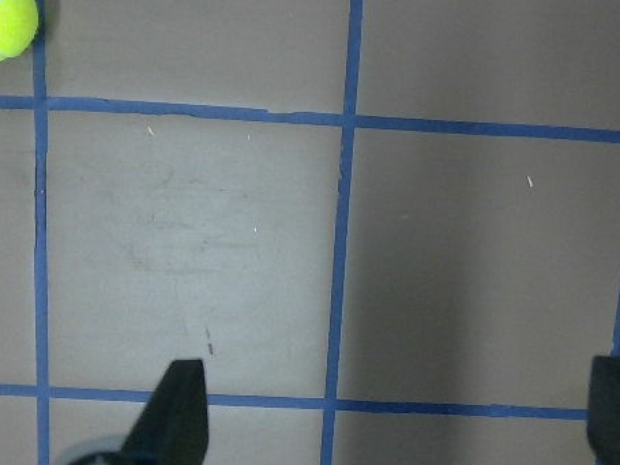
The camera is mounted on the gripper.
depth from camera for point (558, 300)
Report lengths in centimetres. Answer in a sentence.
The photo places point (558, 300) at a depth of 51.4 cm.
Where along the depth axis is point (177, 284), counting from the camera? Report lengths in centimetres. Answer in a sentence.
In this image, the depth of point (177, 284) is roughly 52.0 cm.
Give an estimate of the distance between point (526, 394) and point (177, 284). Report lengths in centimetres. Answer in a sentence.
In the real scene, point (526, 394) and point (177, 284) are separated by 30.3 cm, point to point.
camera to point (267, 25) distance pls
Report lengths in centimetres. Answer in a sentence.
The depth of point (267, 25) is 48.2 cm.
